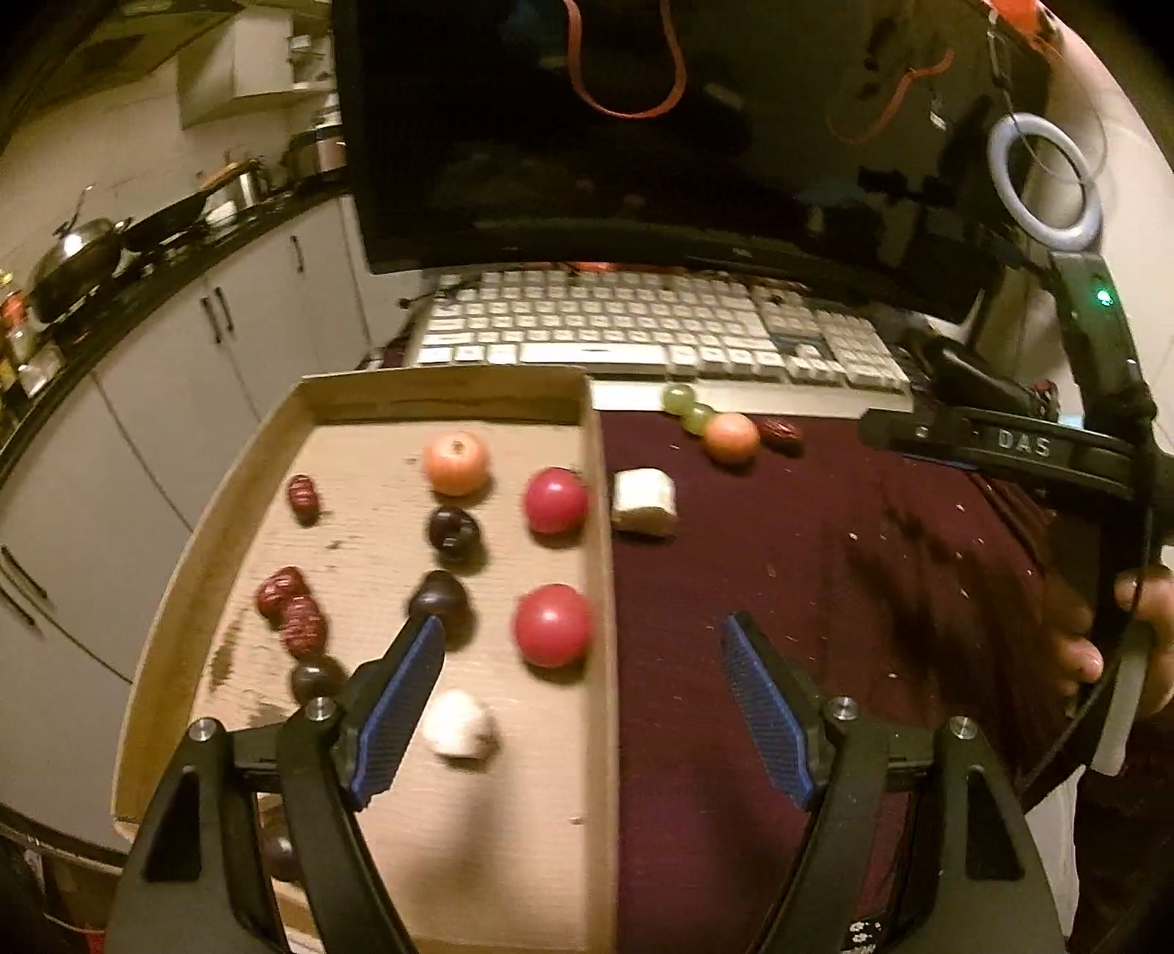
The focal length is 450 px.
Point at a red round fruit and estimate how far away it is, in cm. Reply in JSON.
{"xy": [552, 617], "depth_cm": 16.4}
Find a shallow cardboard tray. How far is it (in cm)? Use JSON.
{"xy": [499, 859], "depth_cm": 12.3}
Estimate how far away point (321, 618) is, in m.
0.174
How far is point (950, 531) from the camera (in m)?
0.240
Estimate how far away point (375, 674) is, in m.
0.085
